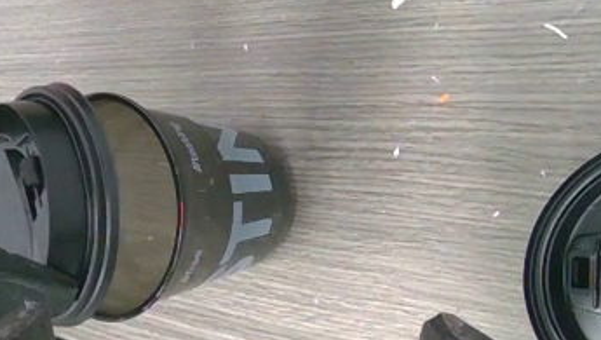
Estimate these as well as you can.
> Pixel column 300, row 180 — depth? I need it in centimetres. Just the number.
35.0
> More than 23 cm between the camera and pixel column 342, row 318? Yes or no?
yes
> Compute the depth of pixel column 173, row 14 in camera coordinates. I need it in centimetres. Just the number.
39.3
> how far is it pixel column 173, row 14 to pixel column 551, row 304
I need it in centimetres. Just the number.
23.8
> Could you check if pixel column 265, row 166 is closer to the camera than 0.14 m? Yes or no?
no
